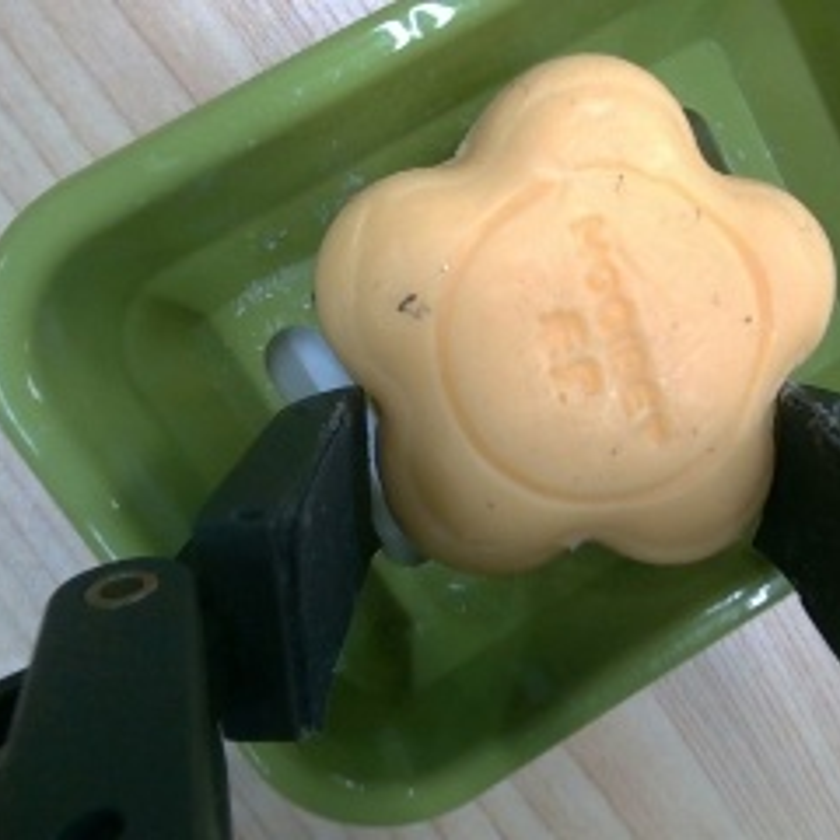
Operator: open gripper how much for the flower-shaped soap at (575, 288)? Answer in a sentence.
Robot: To fit around the flower-shaped soap at (575, 288), the fingers should spread 4.9 cm.
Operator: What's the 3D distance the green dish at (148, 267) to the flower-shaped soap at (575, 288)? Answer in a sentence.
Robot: The Euclidean distance from the green dish at (148, 267) to the flower-shaped soap at (575, 288) measures 6.2 cm.
